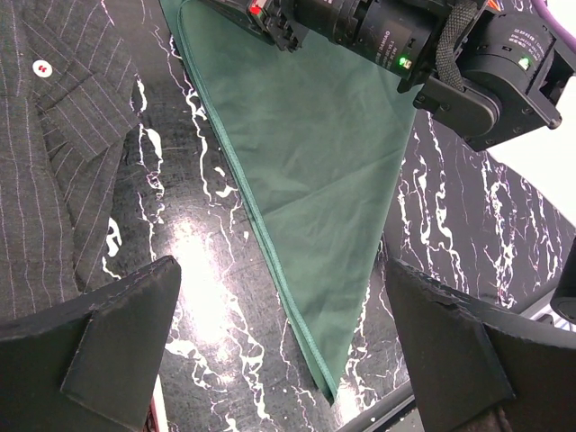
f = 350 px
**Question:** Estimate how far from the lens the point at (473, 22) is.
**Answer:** 21 cm.

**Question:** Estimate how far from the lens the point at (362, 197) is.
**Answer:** 43 cm.

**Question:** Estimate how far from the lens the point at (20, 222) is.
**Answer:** 24 cm.

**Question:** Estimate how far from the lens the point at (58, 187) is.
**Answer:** 26 cm.

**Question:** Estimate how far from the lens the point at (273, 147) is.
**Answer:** 37 cm.

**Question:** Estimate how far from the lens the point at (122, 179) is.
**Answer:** 30 cm.

